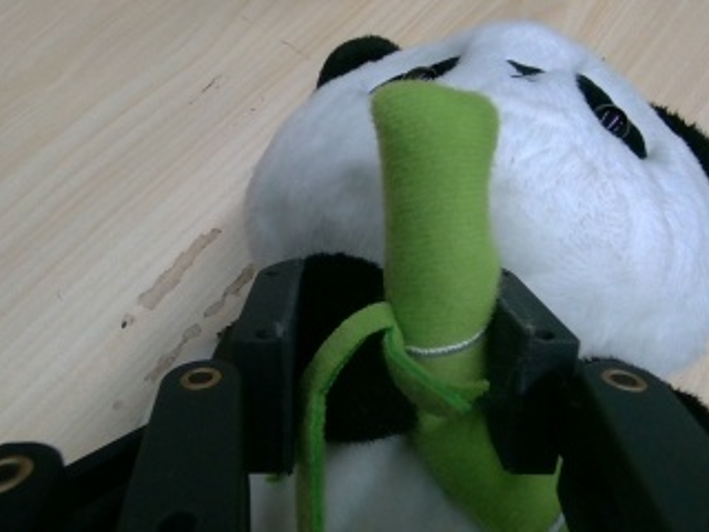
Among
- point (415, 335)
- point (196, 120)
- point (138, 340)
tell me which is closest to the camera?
point (415, 335)

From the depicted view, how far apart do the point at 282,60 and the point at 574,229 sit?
0.614 feet

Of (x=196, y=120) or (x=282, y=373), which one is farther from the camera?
(x=196, y=120)

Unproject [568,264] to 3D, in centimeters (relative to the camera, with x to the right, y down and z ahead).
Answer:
(4.3, 0.0, 9.9)

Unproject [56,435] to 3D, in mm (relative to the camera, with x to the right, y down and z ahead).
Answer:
(-115, 65, 180)

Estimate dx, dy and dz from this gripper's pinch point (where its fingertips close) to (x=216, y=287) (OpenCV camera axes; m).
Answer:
(-0.065, 0.001, 0.089)

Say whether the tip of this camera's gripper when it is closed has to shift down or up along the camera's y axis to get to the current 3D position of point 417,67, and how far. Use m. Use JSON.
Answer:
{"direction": "up", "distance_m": 0.063}

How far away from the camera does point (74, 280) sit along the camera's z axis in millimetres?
200

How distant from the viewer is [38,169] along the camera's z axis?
21.6 centimetres

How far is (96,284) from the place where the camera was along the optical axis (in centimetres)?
20.0

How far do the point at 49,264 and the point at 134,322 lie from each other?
0.154ft

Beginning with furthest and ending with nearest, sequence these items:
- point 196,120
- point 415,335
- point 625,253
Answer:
point 196,120, point 625,253, point 415,335

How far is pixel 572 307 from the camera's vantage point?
0.09m

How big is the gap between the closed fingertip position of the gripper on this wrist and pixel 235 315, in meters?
0.10

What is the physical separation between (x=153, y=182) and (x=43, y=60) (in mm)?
94

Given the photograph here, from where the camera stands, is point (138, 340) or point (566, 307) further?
point (138, 340)

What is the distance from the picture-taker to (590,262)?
10.4 centimetres

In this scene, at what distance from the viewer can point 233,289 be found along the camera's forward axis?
20.3cm

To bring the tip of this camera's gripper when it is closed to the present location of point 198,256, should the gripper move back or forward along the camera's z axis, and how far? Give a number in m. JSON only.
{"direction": "forward", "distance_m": 0.093}

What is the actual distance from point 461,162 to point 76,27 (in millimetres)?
257

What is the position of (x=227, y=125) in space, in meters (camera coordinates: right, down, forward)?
(-0.061, -0.067, 0.229)

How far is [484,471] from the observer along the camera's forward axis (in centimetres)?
8.4

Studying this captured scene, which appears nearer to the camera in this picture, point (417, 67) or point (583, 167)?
point (583, 167)

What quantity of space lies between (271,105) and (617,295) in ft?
0.61

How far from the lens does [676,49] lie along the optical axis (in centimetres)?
25.8

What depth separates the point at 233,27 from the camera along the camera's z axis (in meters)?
0.25

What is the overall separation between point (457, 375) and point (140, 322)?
15.5 centimetres
